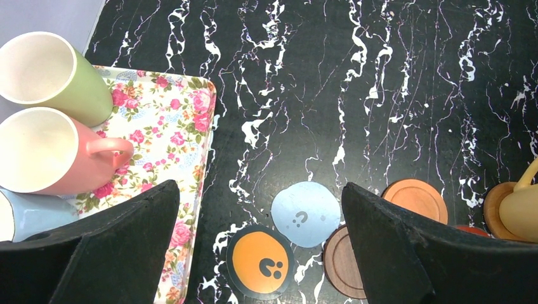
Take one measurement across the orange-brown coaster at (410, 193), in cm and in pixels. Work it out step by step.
True size ≈ 8.0 cm
Opposite edges: (390, 185), (446, 208)
Size in the image = √((446 − 390)² + (208 − 185)²) = 61 px
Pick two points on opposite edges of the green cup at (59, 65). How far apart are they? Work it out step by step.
True size ≈ 7.1 cm
Opposite edges: (47, 106), (67, 42)
Size in the image = √((67 − 47)² + (106 − 42)²) = 67 px
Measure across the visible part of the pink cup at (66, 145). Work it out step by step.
True size ≈ 8.0 cm
Opposite edges: (66, 115), (66, 194)
Size in the image = 194 − 115 = 79 px
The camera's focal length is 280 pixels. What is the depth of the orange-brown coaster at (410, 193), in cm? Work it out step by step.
Distance = focal length × true size / size in the image = 280 × 8.0 / 61 = 36.7 cm
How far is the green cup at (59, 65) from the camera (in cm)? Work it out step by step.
Distance = focal length × true size / size in the image = 280 × 7.1 / 67 = 29.7 cm
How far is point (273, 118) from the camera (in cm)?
38.4
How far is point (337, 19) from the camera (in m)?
0.42
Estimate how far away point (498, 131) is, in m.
0.40
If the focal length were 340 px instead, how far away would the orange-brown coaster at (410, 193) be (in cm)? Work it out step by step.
Distance = focal length × true size / size in the image = 340 × 8.0 / 61 = 44.6 cm
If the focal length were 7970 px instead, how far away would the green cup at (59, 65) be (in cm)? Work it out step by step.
Distance = focal length × true size / size in the image = 7970 × 7.1 / 67 = 844.6 cm
